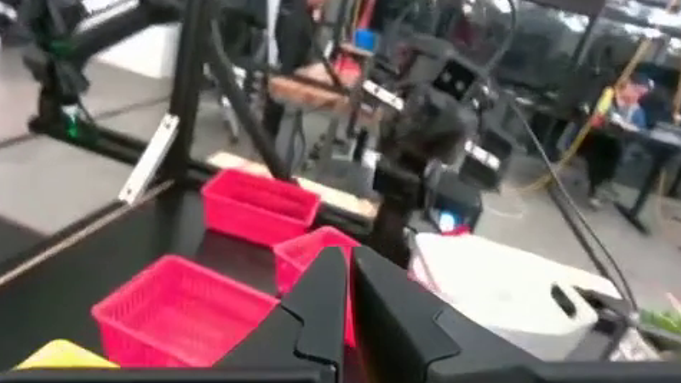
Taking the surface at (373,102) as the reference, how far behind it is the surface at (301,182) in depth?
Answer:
33.5 centimeters.
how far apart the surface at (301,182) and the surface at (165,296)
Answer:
40.7 centimeters.
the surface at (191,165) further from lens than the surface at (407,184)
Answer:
Yes.
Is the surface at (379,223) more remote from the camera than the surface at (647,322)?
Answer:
Yes.
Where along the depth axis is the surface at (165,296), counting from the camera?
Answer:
45.7 centimeters.
